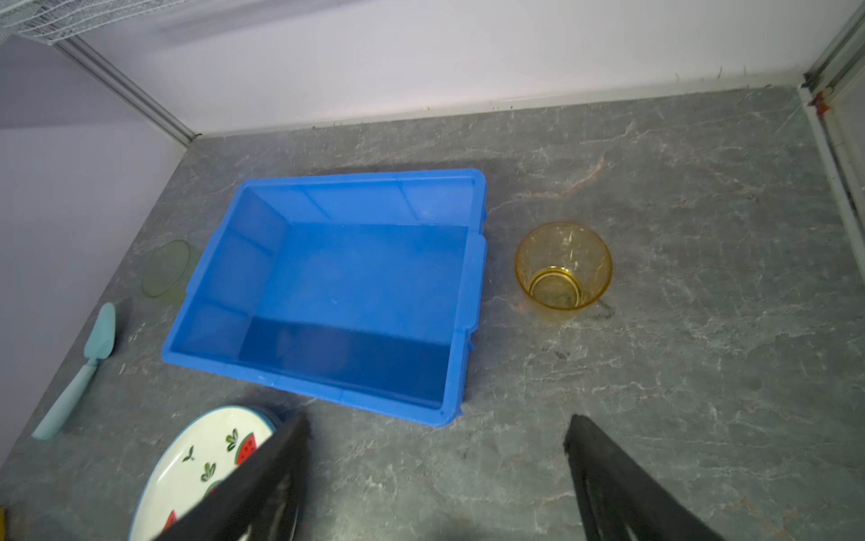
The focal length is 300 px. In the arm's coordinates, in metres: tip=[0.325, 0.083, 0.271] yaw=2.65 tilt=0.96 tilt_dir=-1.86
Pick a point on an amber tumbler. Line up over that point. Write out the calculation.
Amber tumbler: pixel (564, 269)
Spot straight below the gripper: (502, 426)
Gap right in the picture ≈ 0.088 m
Gap up in the picture ≈ 0.153 m
Picture right, in the arm's axes = (cos(yaw), sin(yaw)) = (cos(2.65), sin(2.65)) = (-0.882, 0.472)
Picture up, in the arm's axes = (-sin(yaw), cos(yaw)) = (-0.472, -0.882)
Move = gap right × picture right + gap up × picture up = 0.088 × (-0.882, 0.472) + 0.153 × (-0.472, -0.882) = (-0.150, -0.093) m
Target = tip + move = (0.325, 0.083) + (-0.150, -0.093) = (0.175, -0.010) m
Length of the move = √((-0.150)² + (-0.093)²) = 0.176 m
Lined up before moving (within 0.02 m)? 0.176 ≥ 0.02, so no
